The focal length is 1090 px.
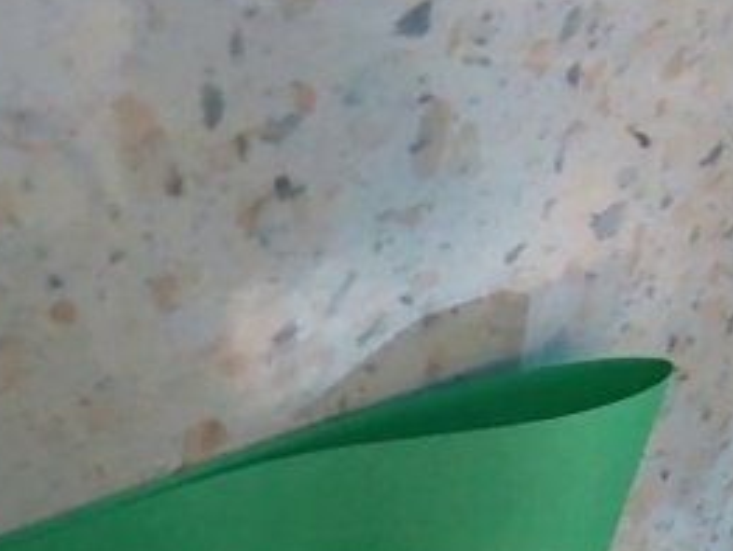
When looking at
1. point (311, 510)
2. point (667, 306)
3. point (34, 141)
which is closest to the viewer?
point (34, 141)

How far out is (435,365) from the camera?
0.088m

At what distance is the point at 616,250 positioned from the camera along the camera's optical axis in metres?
0.100

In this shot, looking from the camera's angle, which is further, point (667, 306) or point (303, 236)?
point (667, 306)

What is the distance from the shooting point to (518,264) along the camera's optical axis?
0.297 ft

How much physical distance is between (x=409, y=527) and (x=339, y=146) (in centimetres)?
3.4

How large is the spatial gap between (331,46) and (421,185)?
0.014 meters

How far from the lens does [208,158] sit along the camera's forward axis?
0.065 m

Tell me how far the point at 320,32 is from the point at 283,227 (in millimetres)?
12

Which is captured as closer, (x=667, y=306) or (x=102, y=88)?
(x=102, y=88)

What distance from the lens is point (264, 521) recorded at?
0.077m

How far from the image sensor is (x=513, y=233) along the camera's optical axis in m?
0.088

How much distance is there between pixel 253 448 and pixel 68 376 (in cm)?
1.8

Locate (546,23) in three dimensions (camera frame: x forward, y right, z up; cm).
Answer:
(8.2, 1.2, 1.8)

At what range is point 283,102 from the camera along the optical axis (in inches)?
2.65

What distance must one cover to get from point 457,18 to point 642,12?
0.021 m

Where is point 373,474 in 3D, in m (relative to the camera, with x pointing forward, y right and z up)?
(0.083, 0.000, -0.015)

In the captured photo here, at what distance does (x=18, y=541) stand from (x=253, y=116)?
0.029 metres

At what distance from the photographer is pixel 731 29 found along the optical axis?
0.099 metres

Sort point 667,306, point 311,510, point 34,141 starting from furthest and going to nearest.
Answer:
point 667,306 → point 311,510 → point 34,141

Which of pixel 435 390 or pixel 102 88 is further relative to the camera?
pixel 435 390

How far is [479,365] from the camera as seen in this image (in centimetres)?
9.2

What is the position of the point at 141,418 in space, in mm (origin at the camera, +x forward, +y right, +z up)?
(68, -14, -9)
